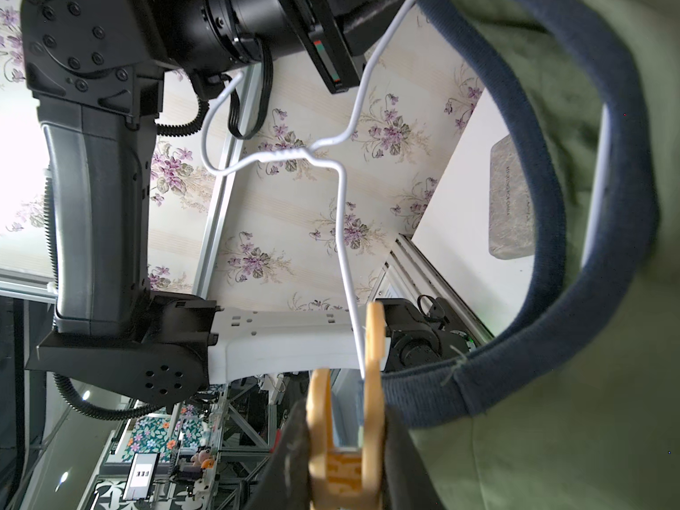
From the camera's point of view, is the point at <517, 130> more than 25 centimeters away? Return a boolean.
false
